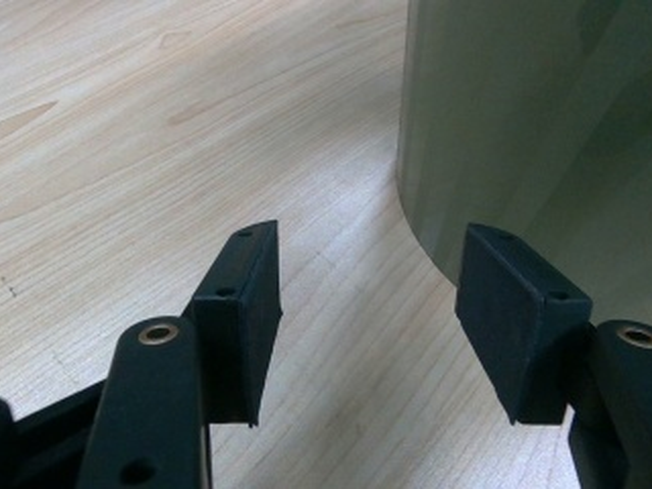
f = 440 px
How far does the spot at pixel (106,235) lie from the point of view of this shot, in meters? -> Approximately 0.186 meters.
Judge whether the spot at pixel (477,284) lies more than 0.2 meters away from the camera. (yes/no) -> No.
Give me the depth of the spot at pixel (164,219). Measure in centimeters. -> Approximately 19.0 centimeters.
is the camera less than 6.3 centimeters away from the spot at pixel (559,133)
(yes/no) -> No.
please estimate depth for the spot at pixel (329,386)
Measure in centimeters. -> Approximately 15.5 centimeters.
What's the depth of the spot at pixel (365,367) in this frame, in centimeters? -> Approximately 15.8 centimeters.
